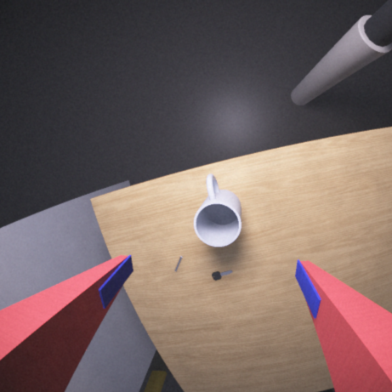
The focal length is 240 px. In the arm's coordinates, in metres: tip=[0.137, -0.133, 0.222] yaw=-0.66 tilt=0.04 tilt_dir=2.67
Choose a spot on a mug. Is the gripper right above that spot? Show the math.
Mug: pixel (218, 216)
Where the gripper would land: (233, 183)
Gap right in the image ≈ -0.025 m
Gap up in the image ≈ -0.062 m
Image right, in the arm's axes = (cos(yaw), sin(yaw)) = (cos(-0.66), sin(-0.66)) = (0.790, -0.613)
Image up, in the arm's axes = (-sin(yaw), cos(yaw)) = (0.613, 0.790)
Move = gap right × image right + gap up × image up = -0.025 × (0.790, -0.613) + (-0.062) × (0.613, 0.790) = (-0.058, -0.034) m
New position = tip + move = (0.137, -0.133) + (-0.058, -0.034) = (0.079, -0.167) m
Distance to move = √((-0.058)² + (-0.034)²) = 0.067 m
Lined up (within 0.02 m)? 0.067 ≥ 0.02, so no
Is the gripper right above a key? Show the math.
Key: pixel (219, 275)
Where the gripper would land: (233, 183)
Gap right in the image ≈ -0.023 m
Gap up in the image ≈ -0.191 m
Image right, in the arm's axes = (cos(yaw), sin(yaw)) = (cos(-0.66), sin(-0.66)) = (0.790, -0.613)
Image up, in the arm's axes = (-sin(yaw), cos(yaw)) = (0.613, 0.790)
Move = gap right × image right + gap up × image up = -0.023 × (0.790, -0.613) + (-0.191) × (0.613, 0.790) = (-0.135, -0.137) m
New position = tip + move = (0.137, -0.133) + (-0.135, -0.137) = (0.002, -0.270) m
Distance to move = √((-0.135)² + (-0.137)²) = 0.192 m
Lined up (within 0.02 m)? 0.192 ≥ 0.02, so no
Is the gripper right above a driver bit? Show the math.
Driver bit: pixel (179, 263)
Where the gripper would land: (233, 183)
Gap right in the image ≈ -0.109 m
Gap up in the image ≈ -0.169 m
Image right, in the arm's axes = (cos(yaw), sin(yaw)) = (cos(-0.66), sin(-0.66)) = (0.790, -0.613)
Image up, in the arm's axes = (-sin(yaw), cos(yaw)) = (0.613, 0.790)
Move = gap right × image right + gap up × image up = -0.109 × (0.790, -0.613) + (-0.169) × (0.613, 0.790) = (-0.190, -0.067) m
New position = tip + move = (0.137, -0.133) + (-0.190, -0.067) = (-0.053, -0.200) m
Distance to move = √((-0.190)² + (-0.067)²) = 0.201 m
Lined up (within 0.02 m)? 0.201 ≥ 0.02, so no
